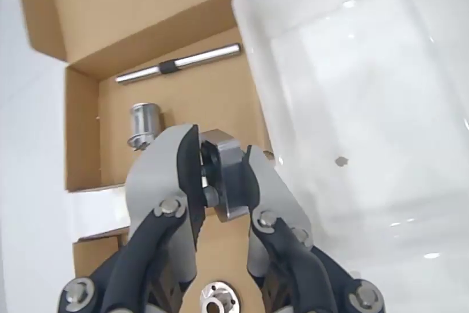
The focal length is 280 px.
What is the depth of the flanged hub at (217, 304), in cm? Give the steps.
Physical size ≈ 5.0 cm
Edges: (200, 304), (240, 304)
Size in pixels = 240 − 200 = 40 px
Distance from the camera = focal length × physical size / size in pixels = 280 × 5.0 / 40 = 35.0 cm
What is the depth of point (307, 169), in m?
0.319
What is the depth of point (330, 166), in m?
0.310
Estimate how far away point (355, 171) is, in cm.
29.8
